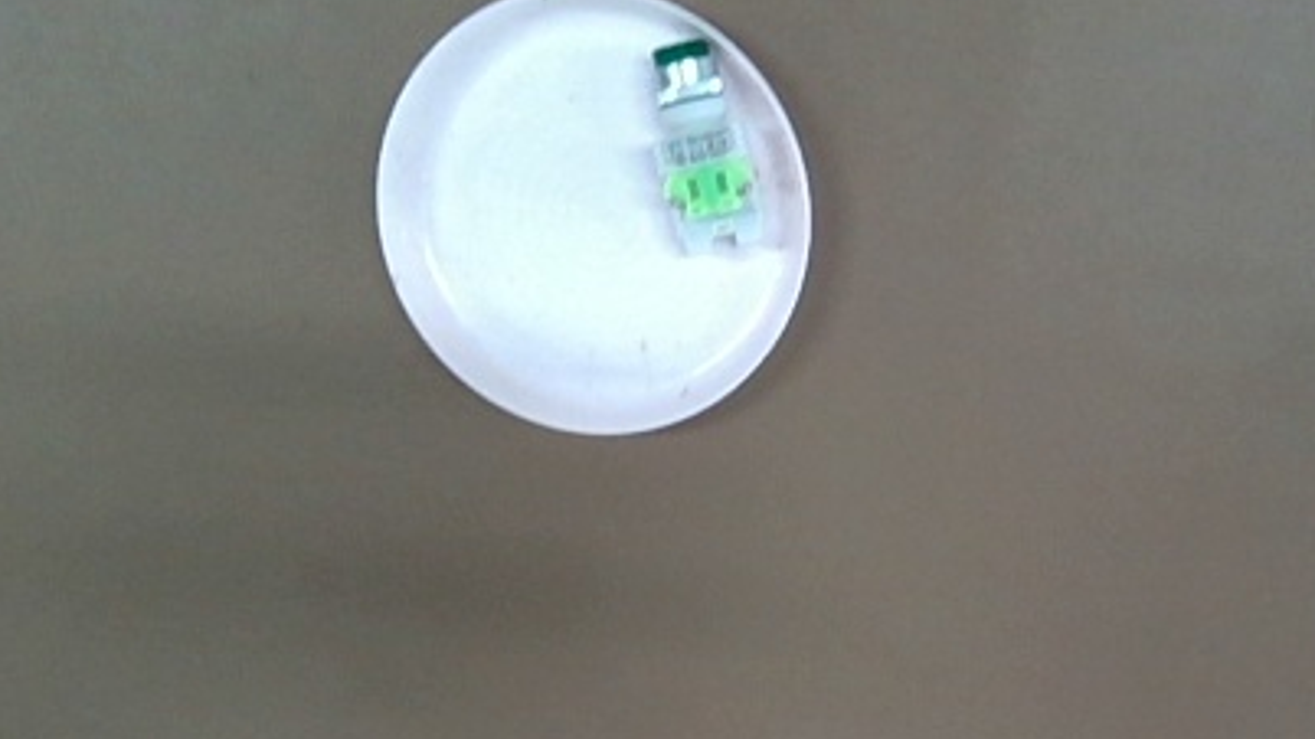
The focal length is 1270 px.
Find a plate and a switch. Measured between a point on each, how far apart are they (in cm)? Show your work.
Plate: at (534, 223), depth ≈ 55.1 cm
Switch: at (701, 155), depth ≈ 51.2 cm
Gap in the image plane ≈ 7.9 cm
Depth gap = 55.1 - 51.2 = 3.9 cm
Distance = √(gap in the image plane² + depth gap²) = √(7.9² + 3.9²) = 8.8 cm
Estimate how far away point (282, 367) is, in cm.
57.8
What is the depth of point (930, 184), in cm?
54.2
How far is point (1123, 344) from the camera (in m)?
0.560
